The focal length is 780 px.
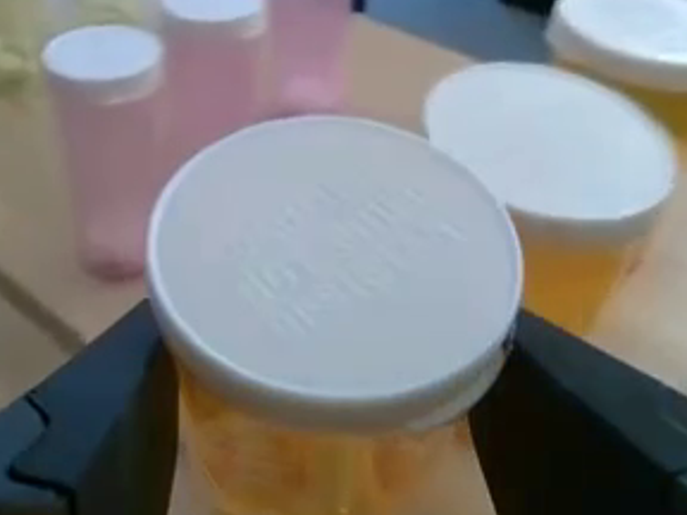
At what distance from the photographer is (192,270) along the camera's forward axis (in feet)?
0.284

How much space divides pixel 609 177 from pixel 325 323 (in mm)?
83

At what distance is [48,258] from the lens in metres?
0.203

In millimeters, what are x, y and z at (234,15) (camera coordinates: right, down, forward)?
(-27, -60, 187)

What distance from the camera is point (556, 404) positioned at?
80mm

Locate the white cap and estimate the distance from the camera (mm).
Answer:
[335,253], 89 mm

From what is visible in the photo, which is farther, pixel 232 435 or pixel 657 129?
pixel 657 129

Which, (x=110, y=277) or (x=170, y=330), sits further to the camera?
(x=110, y=277)

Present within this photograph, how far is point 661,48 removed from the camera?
18.1 centimetres

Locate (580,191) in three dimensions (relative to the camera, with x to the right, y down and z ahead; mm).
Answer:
(42, -12, 144)

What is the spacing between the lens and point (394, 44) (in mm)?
312

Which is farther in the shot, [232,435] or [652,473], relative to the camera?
[232,435]

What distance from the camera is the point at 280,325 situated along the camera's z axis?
8.3 cm

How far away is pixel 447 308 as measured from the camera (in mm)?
85

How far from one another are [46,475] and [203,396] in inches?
1.11

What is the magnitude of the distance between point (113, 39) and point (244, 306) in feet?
0.365

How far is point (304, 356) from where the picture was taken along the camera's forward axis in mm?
81
